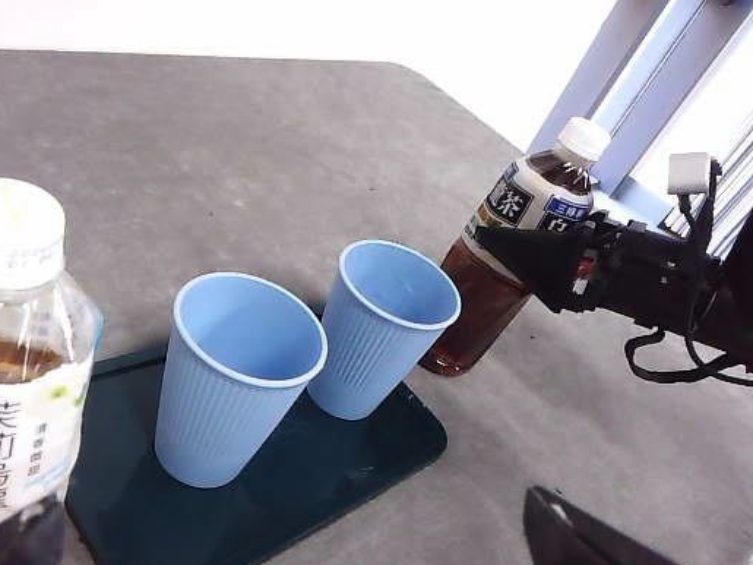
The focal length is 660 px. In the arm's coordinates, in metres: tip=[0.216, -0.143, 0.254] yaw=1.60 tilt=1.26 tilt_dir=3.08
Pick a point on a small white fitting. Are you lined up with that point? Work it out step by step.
Small white fitting: at (690, 174)
Where the gripper would land if it went straight down: below the picture
Gap right in the picture: about 0.253 m
Gap up in the picture: about 0.312 m
Picture right, in the arm's axes = (cos(yaw), sin(yaw)) = (cos(1.60), sin(1.60)) = (-0.029, 1.000)
Picture up, in the arm's axes = (-sin(yaw), cos(yaw)) = (-1.000, -0.029)
Move = gap right * picture right + gap up * picture up = 0.253 * (-0.029, 1.000) + 0.312 * (-1.000, -0.029) = (-0.319, 0.244) m
Target = tip + move = (0.216, -0.143) + (-0.319, 0.244) = (-0.103, 0.101) m
Distance to move = sqrt((-0.319)^2 + 0.244^2) = 0.402 m
Lined up (within 0.02 m)? 0.402 >= 0.02, so no
